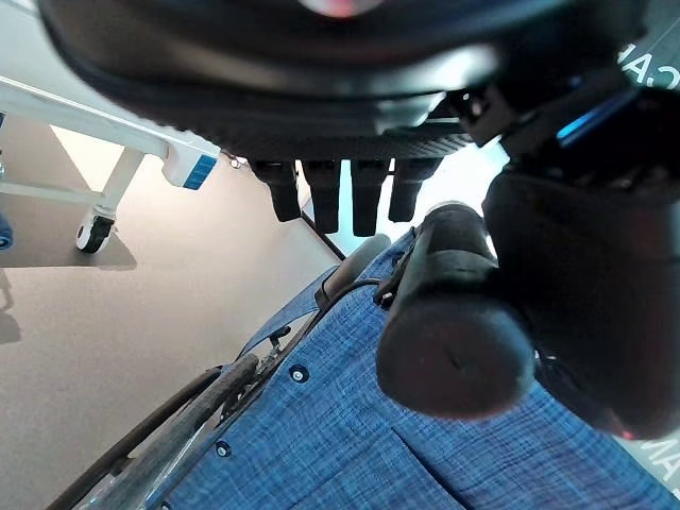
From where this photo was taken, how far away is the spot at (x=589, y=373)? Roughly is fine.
It's roughly 6 centimetres from the lens.

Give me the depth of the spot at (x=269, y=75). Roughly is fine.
It's about 5 centimetres away.

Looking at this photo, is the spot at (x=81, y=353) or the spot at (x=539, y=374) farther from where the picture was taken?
That's the spot at (x=81, y=353).

